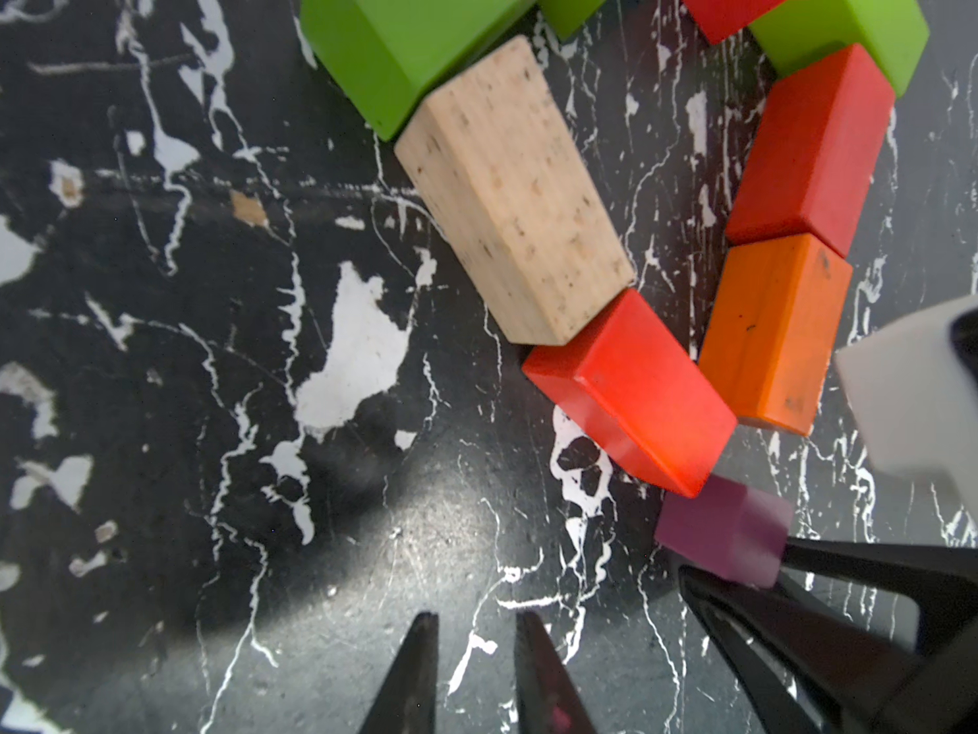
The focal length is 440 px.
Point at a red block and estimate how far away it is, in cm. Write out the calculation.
Location: (825, 122)
Opposite edges: (789, 234), (847, 47)
Size in the image = √((847 − 789)² + (234 − 47)²) = 196 px
Actual size ≈ 6.0 cm
Distance from the camera = focal length × actual size / size in the image = 440 × 6.0 / 196 = 13.5 cm
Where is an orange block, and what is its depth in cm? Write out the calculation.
Location: (785, 278)
Opposite edges: (748, 424), (796, 235)
Size in the image = √((796 − 748)² + (424 − 235)²) = 195 px
Actual size ≈ 6.0 cm
Distance from the camera = focal length × actual size / size in the image = 440 × 6.0 / 195 = 13.5 cm
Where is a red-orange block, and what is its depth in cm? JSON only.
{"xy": [719, 28], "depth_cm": 14.9}
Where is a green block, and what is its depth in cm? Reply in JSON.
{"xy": [390, 47], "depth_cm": 8.5}
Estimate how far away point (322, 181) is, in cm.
10.9
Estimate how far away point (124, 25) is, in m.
0.091
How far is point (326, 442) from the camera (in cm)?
11.6
